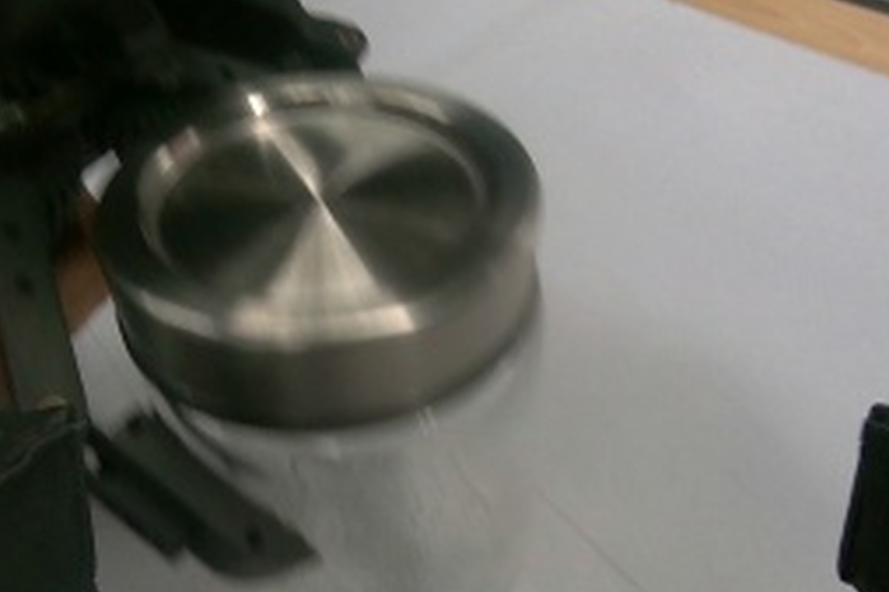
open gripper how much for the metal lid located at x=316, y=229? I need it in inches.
2.5 in
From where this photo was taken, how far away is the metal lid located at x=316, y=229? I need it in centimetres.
11.2 cm
